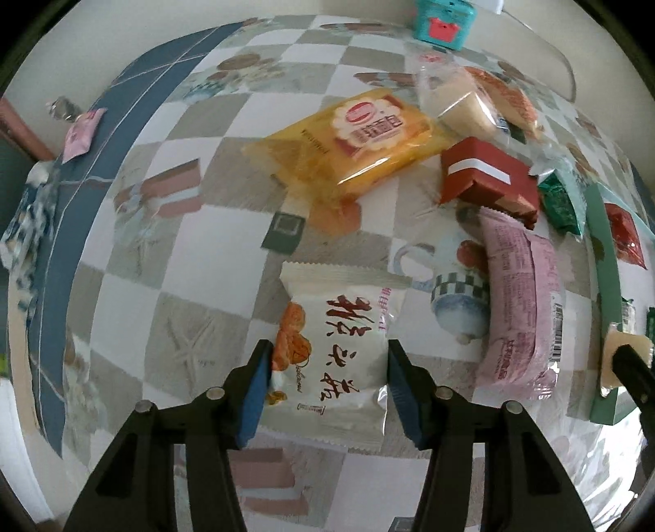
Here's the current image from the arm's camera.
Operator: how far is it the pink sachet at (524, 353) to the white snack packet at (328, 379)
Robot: roughly 94 mm
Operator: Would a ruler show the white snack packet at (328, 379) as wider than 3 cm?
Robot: yes
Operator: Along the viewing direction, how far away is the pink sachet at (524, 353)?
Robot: roughly 88 mm
